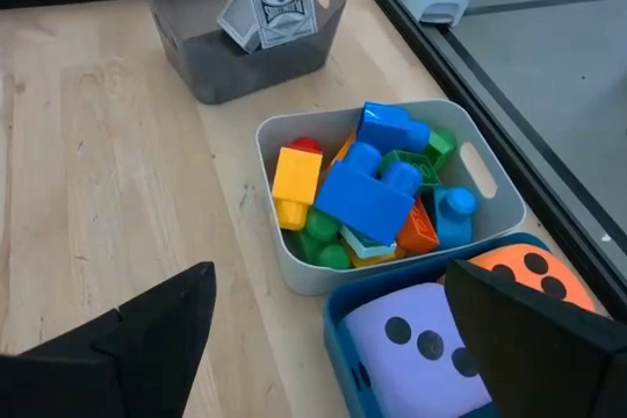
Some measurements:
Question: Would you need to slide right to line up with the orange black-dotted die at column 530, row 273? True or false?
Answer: true

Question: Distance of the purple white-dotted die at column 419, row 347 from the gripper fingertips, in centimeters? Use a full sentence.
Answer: The gap between the jaw tips and the purple white-dotted die at column 419, row 347 is about 14.7 centimeters.

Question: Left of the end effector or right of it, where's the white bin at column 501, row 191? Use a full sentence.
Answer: To bring the tool in line with the white bin at column 501, row 191, nudge it right.

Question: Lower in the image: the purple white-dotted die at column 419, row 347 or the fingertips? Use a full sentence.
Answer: In the image, the purple white-dotted die at column 419, row 347 appears lower than the fingertips.

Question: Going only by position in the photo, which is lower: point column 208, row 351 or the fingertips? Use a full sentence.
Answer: In the photo, point column 208, row 351 appears lower than the fingertips.

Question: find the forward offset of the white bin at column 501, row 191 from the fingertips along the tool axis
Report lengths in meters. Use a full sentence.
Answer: The fingertips would come level with the white bin at column 501, row 191 after a forward move of 0.202 meters.

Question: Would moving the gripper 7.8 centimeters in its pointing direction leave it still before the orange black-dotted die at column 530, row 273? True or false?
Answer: true

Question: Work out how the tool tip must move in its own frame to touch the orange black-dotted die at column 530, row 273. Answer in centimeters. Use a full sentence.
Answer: Measured from the fingertips in the tool frame, the orange black-dotted die at column 530, row 273 lies 15.3 centimeters right, 7.5 centimeters down and 13.1 centimeters forward.

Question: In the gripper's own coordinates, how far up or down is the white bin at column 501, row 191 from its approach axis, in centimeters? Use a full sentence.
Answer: The up/down offset of the white bin at column 501, row 191 from the tool axis, in the gripper's frame, is 3.8 centimeters down.

